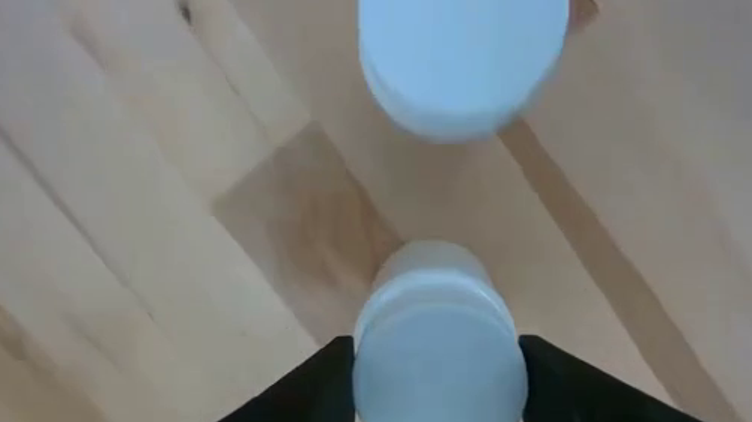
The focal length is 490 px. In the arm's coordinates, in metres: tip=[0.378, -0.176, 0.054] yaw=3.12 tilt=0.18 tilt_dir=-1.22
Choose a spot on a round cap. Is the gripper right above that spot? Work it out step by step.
Round cap: at (438, 374)
Where the gripper would land: (442, 360)
Gap right in the picture ≈ -0.001 m
Gap up in the picture ≈ 0.002 m
Picture right, in the arm's axes = (cos(yaw), sin(yaw)) = (cos(3.12), sin(3.12)) = (-1.000, 0.022)
Picture up, in the arm's axes = (-sin(yaw), cos(yaw)) = (-0.022, -1.000)
Move = gap right · picture right + gap up · picture up = -0.001 · (-1.000, 0.022) + 0.002 · (-0.022, -1.000) = (0.001, -0.002) m
Target = tip + move = (0.378, -0.176) + (0.001, -0.002) = (0.379, -0.178) m
Length of the move = √(0.001² + (-0.002)²) = 0.002 m
Lined up (within 0.02 m)? 0.002 < 0.02, so yes
